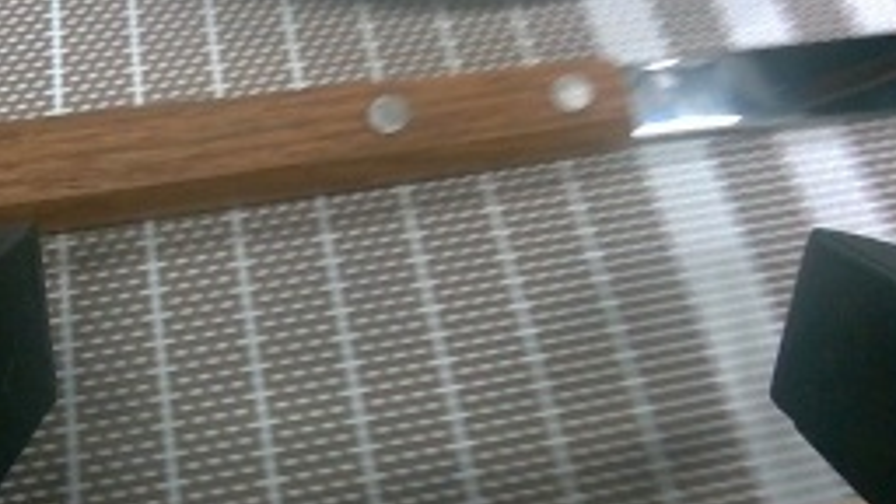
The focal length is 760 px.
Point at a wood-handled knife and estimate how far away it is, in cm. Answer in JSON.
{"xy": [169, 159], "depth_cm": 10.7}
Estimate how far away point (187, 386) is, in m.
0.106
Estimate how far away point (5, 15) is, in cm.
12.9
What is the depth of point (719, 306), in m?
0.111
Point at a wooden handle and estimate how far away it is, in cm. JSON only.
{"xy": [103, 166], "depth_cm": 10.6}
